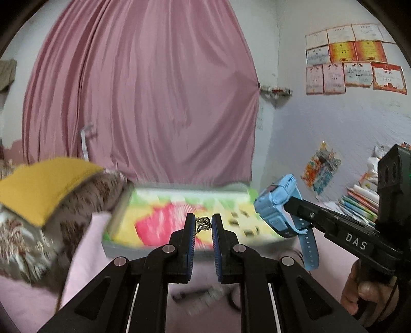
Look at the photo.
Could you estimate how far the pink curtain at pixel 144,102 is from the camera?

Depth: 43.4 in.

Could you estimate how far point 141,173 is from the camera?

Depth: 51.3 in.

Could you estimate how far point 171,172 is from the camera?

Depth: 53.3 in.

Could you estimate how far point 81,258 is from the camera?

Depth: 6.5 in.

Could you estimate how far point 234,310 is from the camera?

Depth: 5.7 in.

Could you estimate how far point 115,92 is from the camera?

Depth: 39.4 in.

